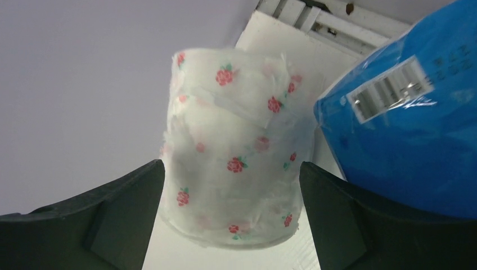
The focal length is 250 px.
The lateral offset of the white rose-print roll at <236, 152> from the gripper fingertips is 3 mm to the right.
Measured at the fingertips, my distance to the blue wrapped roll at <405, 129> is 93 mm.
